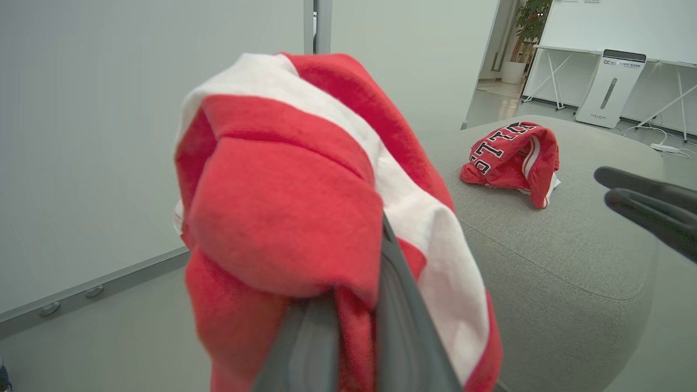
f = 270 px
What is the depth value of the spot at (601, 249) in millimeters?
349 mm
Would you say the spot at (474, 77) or the spot at (636, 78) is farther from the camera?
the spot at (636, 78)
How far does the spot at (509, 373) lie from the point of view of this shot in millimeters?
378 mm
Compute the depth of the spot at (565, 208) in camera coordinates. Answer in millimeters.
418 mm
Judging from the image, how far is the spot at (601, 249) from the spot at (509, 373) in millimeters?
219 mm
What's farther from the viewpoint: the spot at (341, 26) or the spot at (624, 14)?
the spot at (624, 14)
I'm wondering how far the spot at (636, 78) is from the spot at (341, 26). Answer in millimeters.
2921 mm
